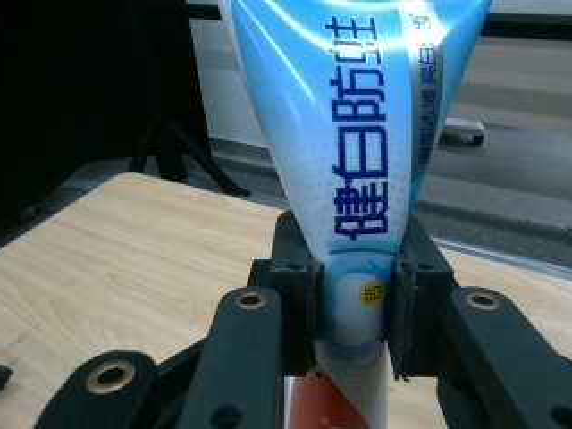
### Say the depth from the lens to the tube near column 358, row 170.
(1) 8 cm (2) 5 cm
(1) 8 cm

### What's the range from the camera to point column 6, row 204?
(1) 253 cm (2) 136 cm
(2) 136 cm

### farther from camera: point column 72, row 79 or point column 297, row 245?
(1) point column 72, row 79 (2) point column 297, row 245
(1) point column 72, row 79

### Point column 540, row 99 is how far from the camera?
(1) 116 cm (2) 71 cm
(1) 116 cm

